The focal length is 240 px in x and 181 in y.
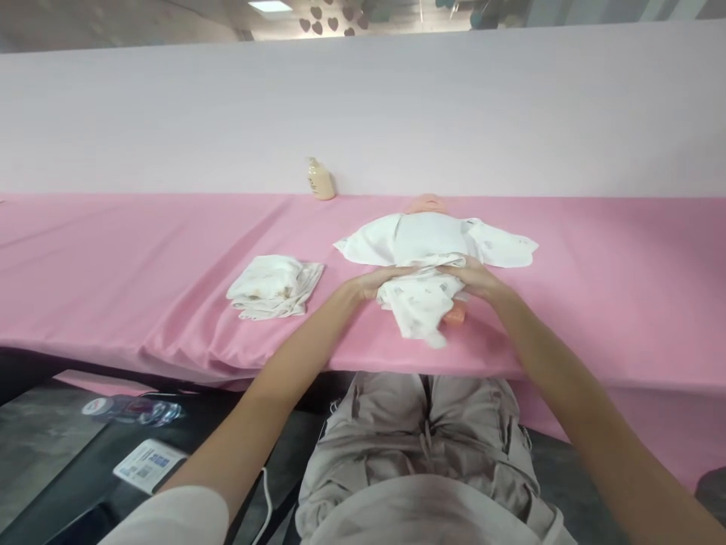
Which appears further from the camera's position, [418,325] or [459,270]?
[459,270]

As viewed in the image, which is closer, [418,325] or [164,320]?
[418,325]

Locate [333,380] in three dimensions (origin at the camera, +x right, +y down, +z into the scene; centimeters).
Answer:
(-10.4, 54.4, 93.6)

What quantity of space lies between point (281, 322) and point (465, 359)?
0.308m

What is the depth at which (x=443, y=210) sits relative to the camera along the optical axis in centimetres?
57.0

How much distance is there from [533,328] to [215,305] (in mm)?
532

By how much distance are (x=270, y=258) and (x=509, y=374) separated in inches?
19.65

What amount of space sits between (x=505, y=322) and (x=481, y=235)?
0.916ft

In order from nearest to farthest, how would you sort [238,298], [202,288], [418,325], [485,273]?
[418,325] → [485,273] → [238,298] → [202,288]

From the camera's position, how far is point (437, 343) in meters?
0.299

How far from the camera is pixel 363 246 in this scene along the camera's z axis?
0.561 meters

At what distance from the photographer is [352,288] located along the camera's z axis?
14.94 inches

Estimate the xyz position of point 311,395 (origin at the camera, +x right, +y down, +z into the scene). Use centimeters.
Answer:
(-19.5, 63.9, 97.8)

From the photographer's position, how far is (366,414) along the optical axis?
0.440 meters

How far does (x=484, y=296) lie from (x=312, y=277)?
33.2 centimetres

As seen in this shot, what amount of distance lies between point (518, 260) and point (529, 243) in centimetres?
8.3

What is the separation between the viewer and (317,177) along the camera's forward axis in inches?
33.31

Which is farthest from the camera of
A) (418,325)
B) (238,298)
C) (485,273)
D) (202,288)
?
(202,288)

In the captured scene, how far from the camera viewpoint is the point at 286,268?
0.479 meters

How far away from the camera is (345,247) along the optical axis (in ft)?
1.897

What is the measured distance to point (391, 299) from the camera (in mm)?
350

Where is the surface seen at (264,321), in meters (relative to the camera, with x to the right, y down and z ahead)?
(-0.161, 0.109, 0.435)

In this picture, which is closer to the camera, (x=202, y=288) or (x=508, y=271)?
(x=508, y=271)
